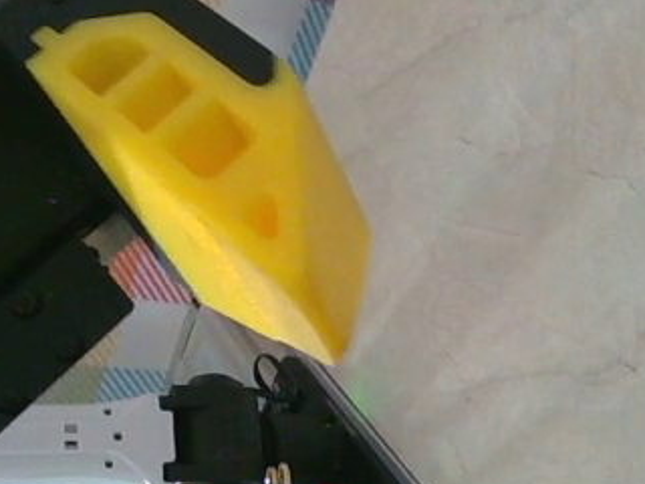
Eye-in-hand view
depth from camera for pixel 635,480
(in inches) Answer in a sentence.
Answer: Along the camera's viewing axis, pixel 635,480 is 15.9 in out.
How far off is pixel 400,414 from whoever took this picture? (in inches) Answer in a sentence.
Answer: From the viewpoint of this photo, pixel 400,414 is 22.1 in away.
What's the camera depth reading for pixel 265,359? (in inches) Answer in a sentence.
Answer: The depth at pixel 265,359 is 28.1 in.
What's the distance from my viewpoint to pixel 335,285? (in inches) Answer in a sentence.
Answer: The estimated depth of pixel 335,285 from the camera is 4.1 in.
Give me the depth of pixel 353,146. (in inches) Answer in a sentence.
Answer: The estimated depth of pixel 353,146 from the camera is 26.3 in.
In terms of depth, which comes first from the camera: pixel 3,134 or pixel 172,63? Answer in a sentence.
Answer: The nearer to the camera, of pixel 3,134 and pixel 172,63, is pixel 172,63.
